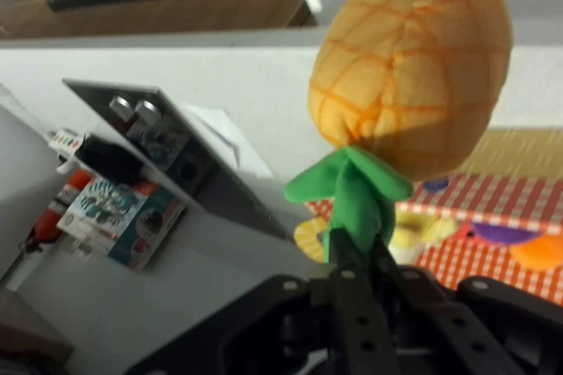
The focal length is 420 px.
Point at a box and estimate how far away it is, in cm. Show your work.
Pixel: (119, 219)
Opposite edges: (97, 251), (144, 182)
Size in the image = √((144 - 97)² + (251 - 182)²) = 83 px
Real size ≈ 22.8 cm
Distance from the camera = focal length × real size / size in the image = 420 × 22.8 / 83 = 115.4 cm
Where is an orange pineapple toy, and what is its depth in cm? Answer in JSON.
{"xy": [409, 72], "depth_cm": 13.9}
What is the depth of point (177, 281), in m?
1.172
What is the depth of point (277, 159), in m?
0.599
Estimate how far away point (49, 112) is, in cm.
110.3
